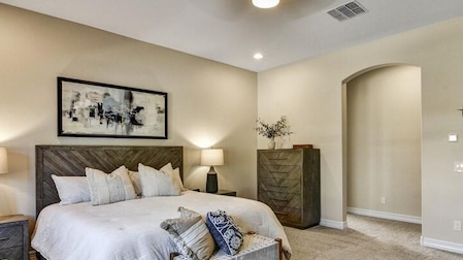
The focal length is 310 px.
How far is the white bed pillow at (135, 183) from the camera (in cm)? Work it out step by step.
Edge pixels: (131, 170), (140, 196)
True size ≈ 36.2 cm
Size in pixels = √((140 − 131)² + (196 − 170)²) = 28 px
Depth = focal length × true size ÷ size in pixels = 310 × 36.2 ÷ 28 = 400.8 cm
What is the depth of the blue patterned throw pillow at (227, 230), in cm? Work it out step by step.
Edge pixels: (211, 211), (234, 255)
True size ≈ 40.7 cm
Size in pixels = √((234 − 211)² + (255 − 211)²) = 50 px
Depth = focal length × true size ÷ size in pixels = 310 × 40.7 ÷ 50 = 252.3 cm
